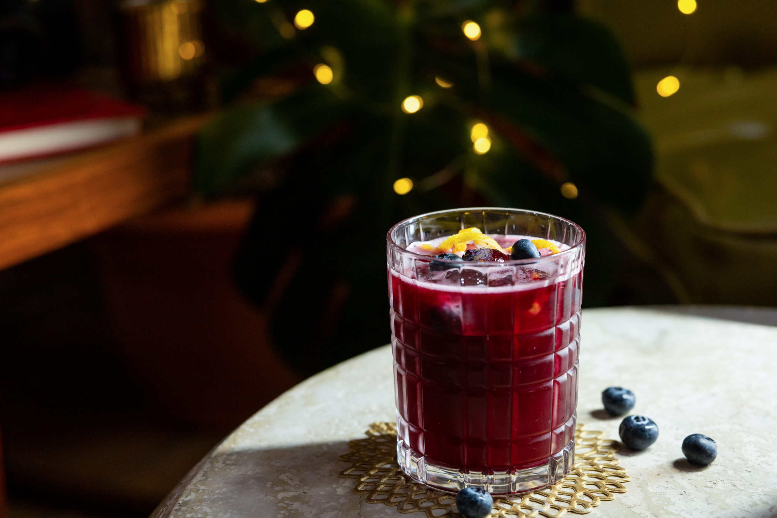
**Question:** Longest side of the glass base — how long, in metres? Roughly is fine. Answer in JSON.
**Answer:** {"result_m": 0.07}

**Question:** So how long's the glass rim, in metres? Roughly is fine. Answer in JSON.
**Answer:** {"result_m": 0.09}

